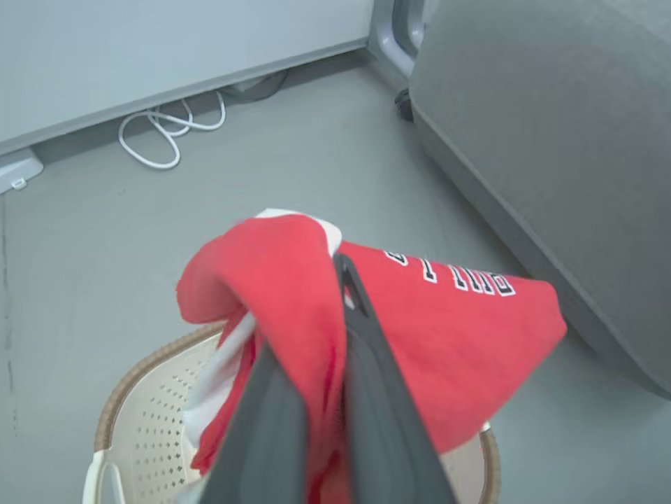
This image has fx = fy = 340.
(1) Can you tell how far the cream perforated basket @ (145, 419) is from the camera, in m?
Solution: The camera is 0.311m from the cream perforated basket @ (145, 419).
(2) distance from camera to the surface at (36, 275), in m?
Solution: Depth: 0.481m.
(3) For the log: distance between the cream perforated basket @ (145, 419) and the surface at (36, 275), in m?
Solution: About 0.331m apart.
(4) How much further from the camera does the surface at (226, 136) appear to be than the surface at (104, 389), in m?
Solution: Roughly 0.217m.
(5) what depth is the surface at (525, 299) at
Use m.
Solution: I'd say 0.144m.
